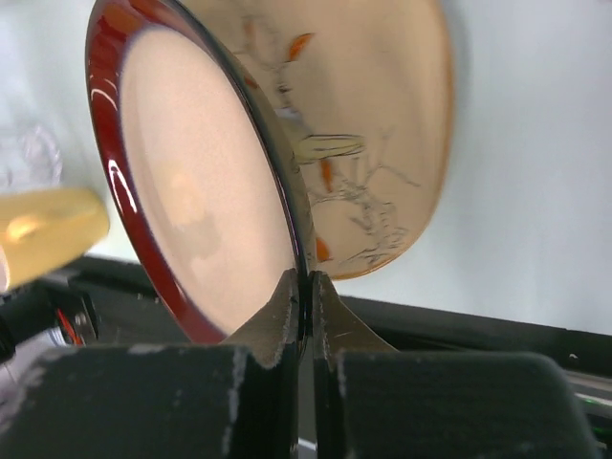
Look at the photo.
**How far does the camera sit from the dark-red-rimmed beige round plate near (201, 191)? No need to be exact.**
19 centimetres

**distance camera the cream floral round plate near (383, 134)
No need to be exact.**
21 centimetres

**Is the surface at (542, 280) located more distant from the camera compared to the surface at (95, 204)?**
Nope

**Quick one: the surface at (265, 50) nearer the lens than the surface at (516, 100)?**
Nope

